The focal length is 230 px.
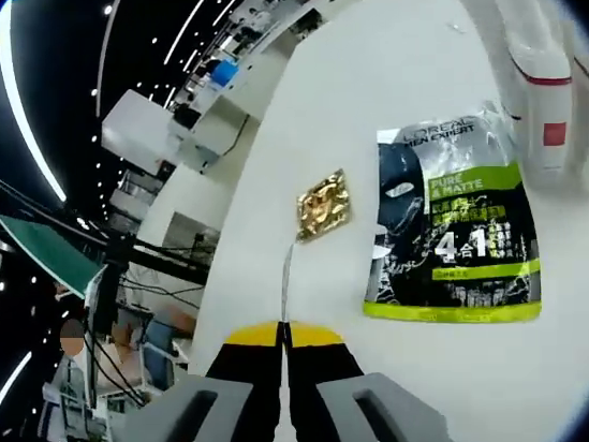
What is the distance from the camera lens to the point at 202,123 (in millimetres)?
2999

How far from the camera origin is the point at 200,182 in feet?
5.84

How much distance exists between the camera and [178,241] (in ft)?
6.07

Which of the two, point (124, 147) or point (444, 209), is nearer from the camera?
point (444, 209)

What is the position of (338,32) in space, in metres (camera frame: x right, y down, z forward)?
(0.122, -0.491, 0.433)

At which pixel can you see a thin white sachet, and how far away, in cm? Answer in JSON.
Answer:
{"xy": [284, 281], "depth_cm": 21.6}

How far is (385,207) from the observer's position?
164mm

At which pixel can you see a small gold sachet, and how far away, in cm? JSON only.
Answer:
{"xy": [323, 205], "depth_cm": 22.0}

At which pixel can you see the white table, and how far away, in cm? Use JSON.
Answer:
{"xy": [411, 357], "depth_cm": 10.5}

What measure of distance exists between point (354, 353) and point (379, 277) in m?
0.06

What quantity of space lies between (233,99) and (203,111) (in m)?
0.65

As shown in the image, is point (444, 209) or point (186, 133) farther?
point (186, 133)

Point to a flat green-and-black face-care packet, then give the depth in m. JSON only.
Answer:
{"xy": [454, 226], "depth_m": 0.116}

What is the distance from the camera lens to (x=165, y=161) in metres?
3.67

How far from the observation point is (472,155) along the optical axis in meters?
0.12

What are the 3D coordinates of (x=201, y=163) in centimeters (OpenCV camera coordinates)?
(-173.6, -108.1, 390.4)

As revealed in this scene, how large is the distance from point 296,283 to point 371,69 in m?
0.30

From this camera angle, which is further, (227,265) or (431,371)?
(227,265)

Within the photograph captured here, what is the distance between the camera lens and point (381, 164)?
0.603ft

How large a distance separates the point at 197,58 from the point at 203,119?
2.72m

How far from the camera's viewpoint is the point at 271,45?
6.550ft
